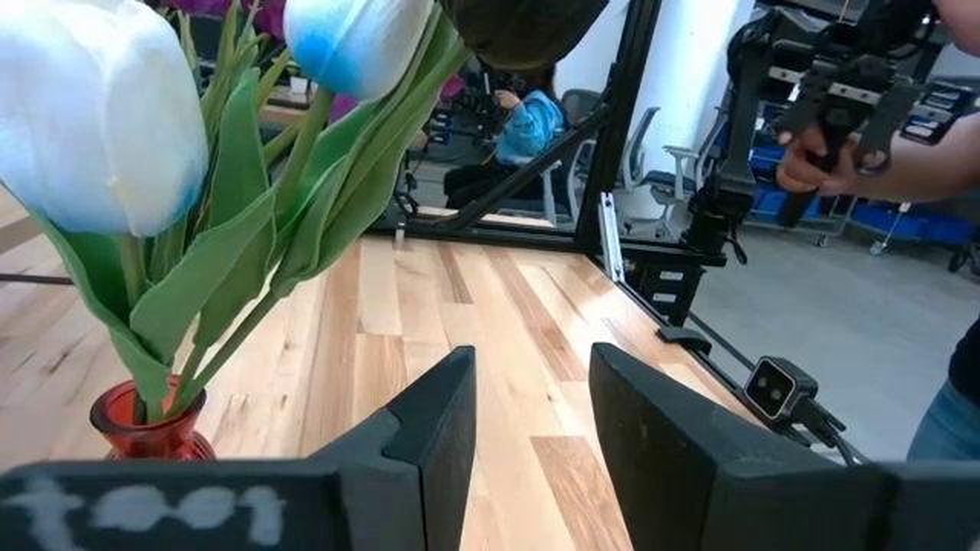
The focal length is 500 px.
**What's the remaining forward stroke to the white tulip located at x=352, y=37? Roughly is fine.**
2 centimetres

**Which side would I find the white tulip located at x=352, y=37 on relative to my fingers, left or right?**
left

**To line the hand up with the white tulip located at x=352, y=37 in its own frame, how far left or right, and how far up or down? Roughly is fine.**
4 centimetres left; 7 centimetres up

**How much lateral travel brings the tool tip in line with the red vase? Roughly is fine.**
13 centimetres left

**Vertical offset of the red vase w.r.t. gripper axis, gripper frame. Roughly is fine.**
6 centimetres down

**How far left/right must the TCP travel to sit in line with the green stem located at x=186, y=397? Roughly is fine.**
12 centimetres left

